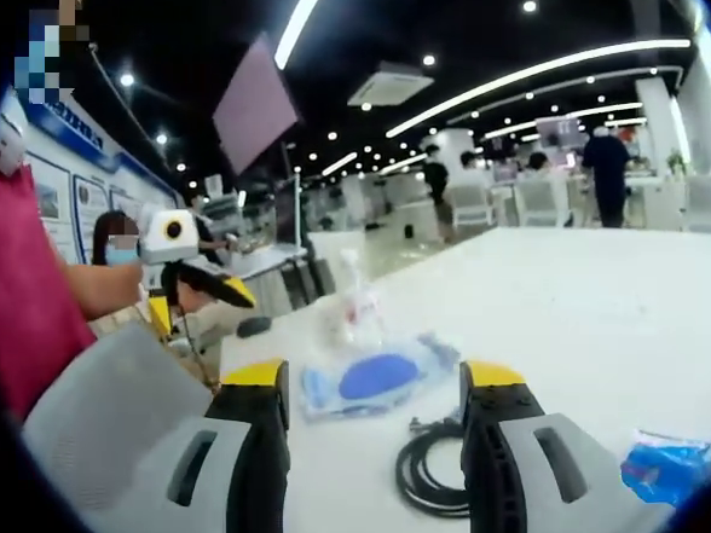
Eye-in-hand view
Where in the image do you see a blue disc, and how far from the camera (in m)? (373,377), 0.3 meters
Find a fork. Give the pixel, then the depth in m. No fork in this image.
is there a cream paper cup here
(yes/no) No.
